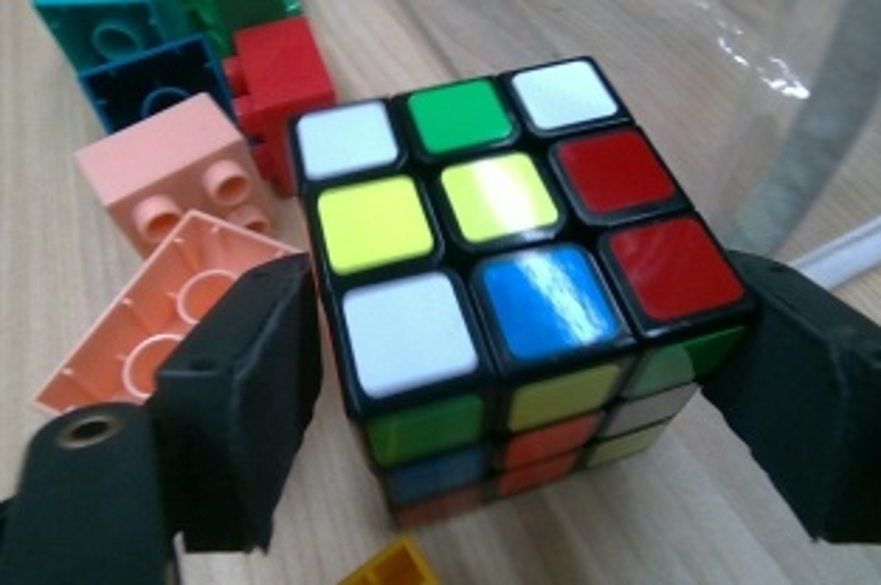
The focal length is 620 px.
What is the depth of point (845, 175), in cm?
16.7
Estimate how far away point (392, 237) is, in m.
0.08
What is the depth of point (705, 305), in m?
0.07
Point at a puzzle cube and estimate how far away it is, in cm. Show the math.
Position in the image: (539, 299)
Opposite edges: (330, 325), (712, 240)
Span in pixels = sqrt((712 - 330)**2 + (325 - 240)**2) = 391 px
Real span ~ 5.0 cm
Depth = focal length * real span / span in pixels = 620 * 5.0 / 391 = 7.9 cm
